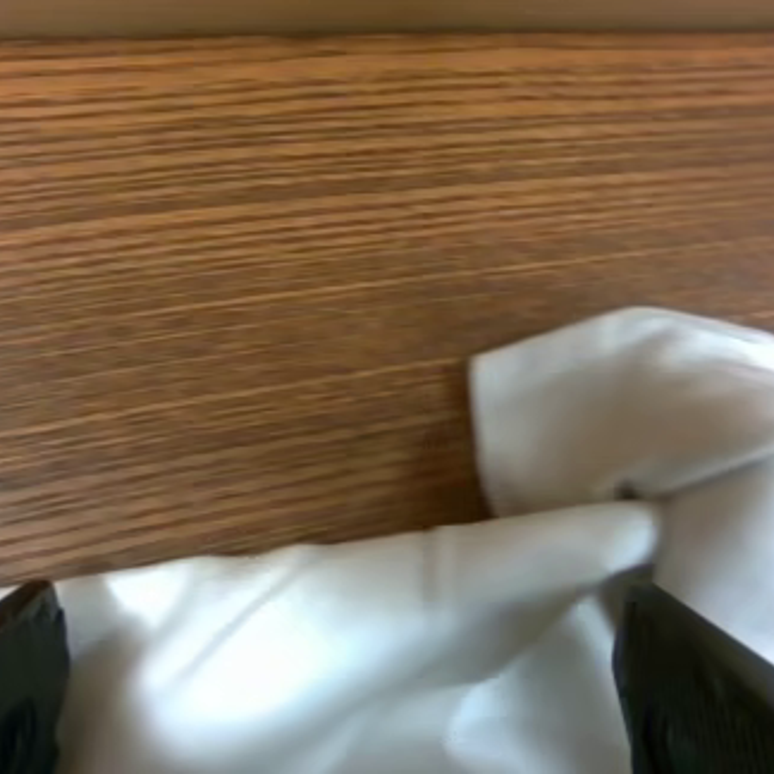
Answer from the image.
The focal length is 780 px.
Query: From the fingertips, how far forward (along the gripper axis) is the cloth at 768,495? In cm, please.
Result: The along-axis distance from the fingertips to the cloth at 768,495 works out to 1.6 cm.
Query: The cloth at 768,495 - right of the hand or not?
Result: yep
